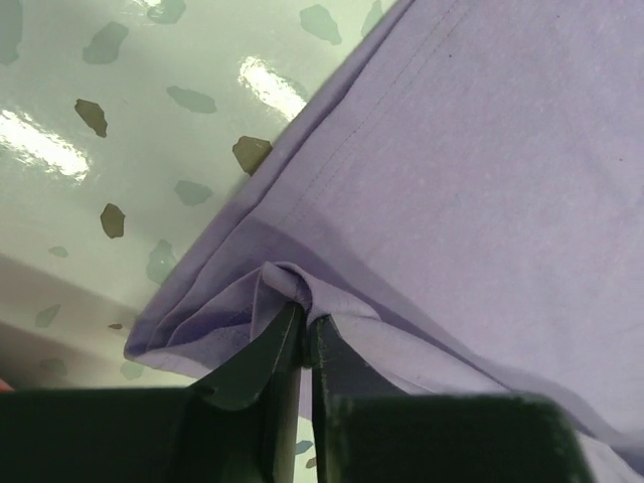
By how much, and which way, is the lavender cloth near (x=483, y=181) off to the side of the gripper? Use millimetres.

It's 85 mm right.

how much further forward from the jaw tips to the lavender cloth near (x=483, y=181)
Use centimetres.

About 7.0 cm, forward only.

